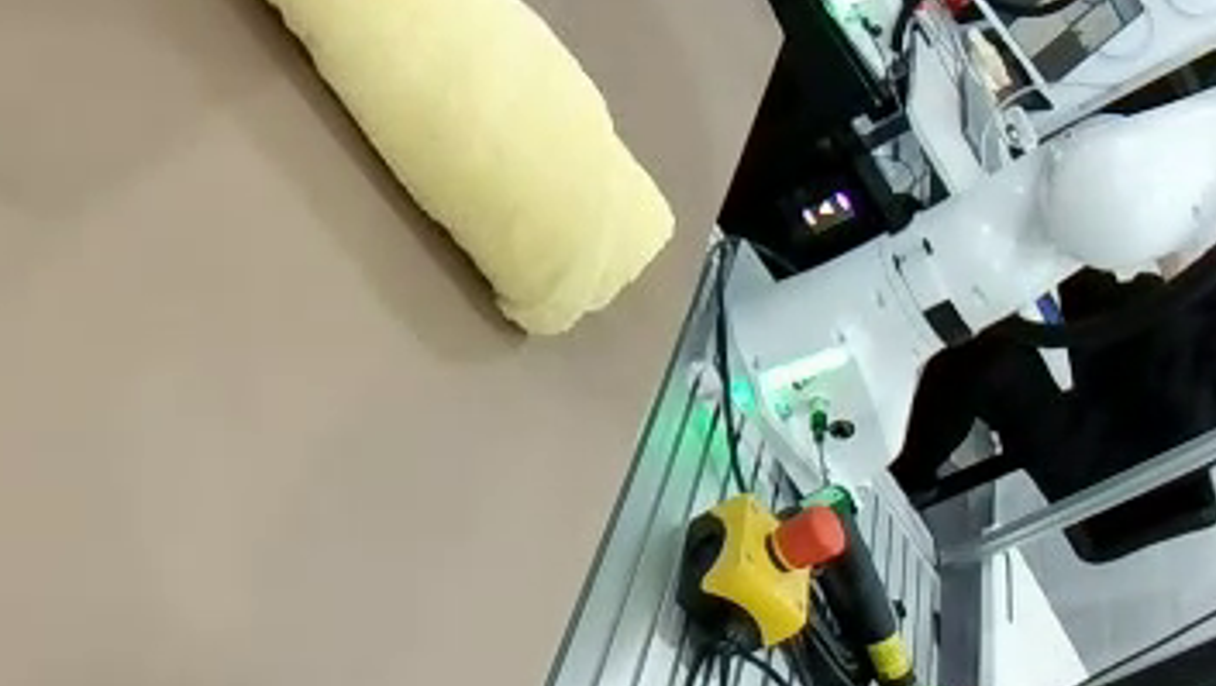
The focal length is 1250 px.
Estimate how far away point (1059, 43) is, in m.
3.16
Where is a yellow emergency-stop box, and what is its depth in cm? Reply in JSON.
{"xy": [752, 567], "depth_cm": 80.4}
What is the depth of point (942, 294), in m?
0.96
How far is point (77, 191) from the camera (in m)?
0.36
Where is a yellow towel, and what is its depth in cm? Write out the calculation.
Position in the image: (449, 74)
Edges: (369, 143), (533, 11)
Span in pixels = sqrt((533 - 369)^2 + (143 - 11)^2) = 211 px
Real span: about 8.2 cm
Depth = focal length * real span / span in pixels = 1250 * 8.2 / 211 = 48.6 cm
